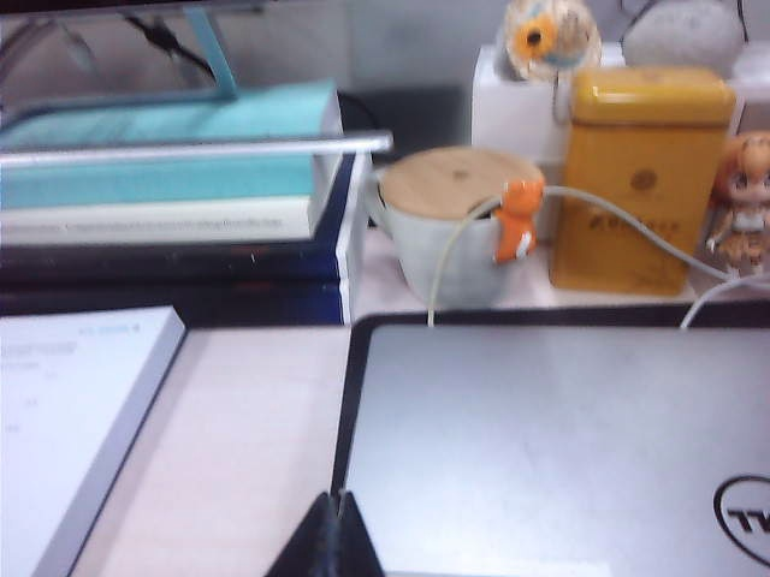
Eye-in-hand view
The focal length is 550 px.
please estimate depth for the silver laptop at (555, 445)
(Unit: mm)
The camera is 232 millimeters from the silver laptop at (555, 445).

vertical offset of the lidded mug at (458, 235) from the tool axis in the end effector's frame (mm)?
In the gripper frame, the vertical correction needed to align with the lidded mug at (458, 235) is 55 millimeters down.

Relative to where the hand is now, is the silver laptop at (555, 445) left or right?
My answer: right.

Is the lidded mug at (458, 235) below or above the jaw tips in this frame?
In the frame, the lidded mug at (458, 235) is above the jaw tips.

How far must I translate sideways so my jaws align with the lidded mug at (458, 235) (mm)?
From here, 42 millimeters to the right.

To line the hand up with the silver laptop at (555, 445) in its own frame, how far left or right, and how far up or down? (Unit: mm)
To center the silver laptop at (555, 445) on the tool axis, the gripper moves 76 millimeters to the right and 97 millimeters down.

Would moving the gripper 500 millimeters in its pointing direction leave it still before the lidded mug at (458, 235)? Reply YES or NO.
NO

